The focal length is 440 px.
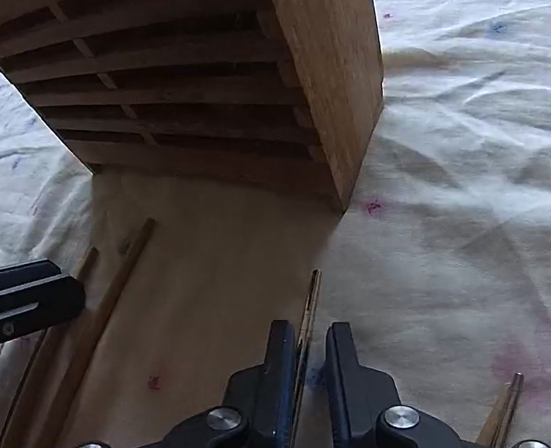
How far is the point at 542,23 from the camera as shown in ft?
0.560

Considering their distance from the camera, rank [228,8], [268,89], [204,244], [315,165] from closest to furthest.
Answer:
[228,8]
[268,89]
[315,165]
[204,244]

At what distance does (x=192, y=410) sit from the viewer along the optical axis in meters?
0.128

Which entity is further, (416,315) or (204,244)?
(204,244)

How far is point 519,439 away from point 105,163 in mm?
201

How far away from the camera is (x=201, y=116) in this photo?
13.6 centimetres

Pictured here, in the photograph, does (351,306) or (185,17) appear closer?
(185,17)

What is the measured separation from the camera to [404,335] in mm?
121

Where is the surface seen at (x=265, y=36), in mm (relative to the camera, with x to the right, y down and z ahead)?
(-3, -44, 96)

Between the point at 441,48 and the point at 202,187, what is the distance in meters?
0.126

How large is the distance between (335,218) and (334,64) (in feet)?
0.179

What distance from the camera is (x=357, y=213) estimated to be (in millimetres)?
149

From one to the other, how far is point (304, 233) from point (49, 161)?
171 millimetres

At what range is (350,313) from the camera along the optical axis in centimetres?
13.0

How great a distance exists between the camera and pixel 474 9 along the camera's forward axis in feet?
0.625

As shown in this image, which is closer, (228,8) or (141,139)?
(228,8)

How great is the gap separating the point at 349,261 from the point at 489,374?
0.058 meters

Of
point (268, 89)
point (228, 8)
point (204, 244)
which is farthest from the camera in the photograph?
point (204, 244)

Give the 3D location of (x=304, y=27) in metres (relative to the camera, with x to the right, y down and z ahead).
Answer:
(0.007, -0.049, 0.100)

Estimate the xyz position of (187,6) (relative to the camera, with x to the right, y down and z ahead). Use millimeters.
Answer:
(-22, -53, 96)

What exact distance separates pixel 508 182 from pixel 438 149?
0.030 meters

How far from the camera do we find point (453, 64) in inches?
6.81

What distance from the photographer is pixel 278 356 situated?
103mm
